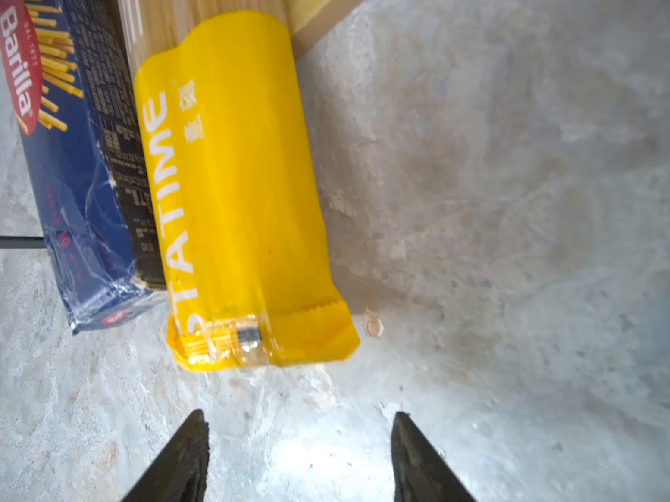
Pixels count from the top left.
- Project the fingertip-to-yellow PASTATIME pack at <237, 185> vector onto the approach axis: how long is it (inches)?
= 1.7
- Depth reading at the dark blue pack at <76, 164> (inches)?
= 5.4
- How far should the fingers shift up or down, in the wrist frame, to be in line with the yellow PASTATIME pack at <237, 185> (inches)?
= up by 2.5
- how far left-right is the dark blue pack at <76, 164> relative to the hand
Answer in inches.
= left by 4.3
